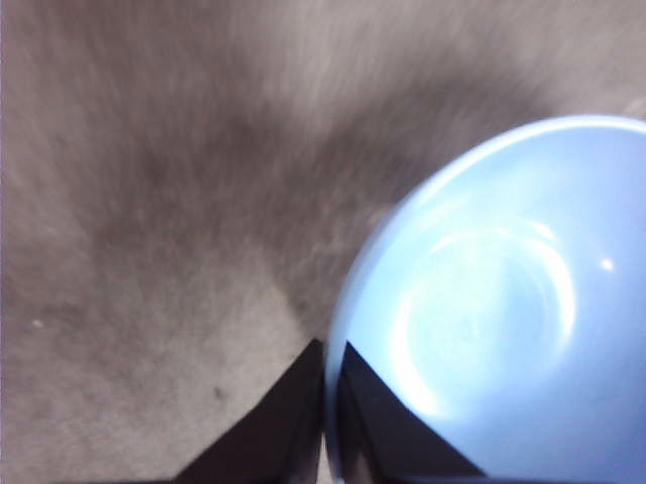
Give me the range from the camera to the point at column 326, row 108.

6.6 in

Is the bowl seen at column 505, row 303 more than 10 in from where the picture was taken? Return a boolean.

False

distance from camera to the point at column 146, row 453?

6.2 in

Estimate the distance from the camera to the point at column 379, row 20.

6.7 in

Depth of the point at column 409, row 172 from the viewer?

6.9 in

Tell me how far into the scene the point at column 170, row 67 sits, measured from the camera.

6.1 in

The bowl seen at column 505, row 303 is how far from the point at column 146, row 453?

5.3 in

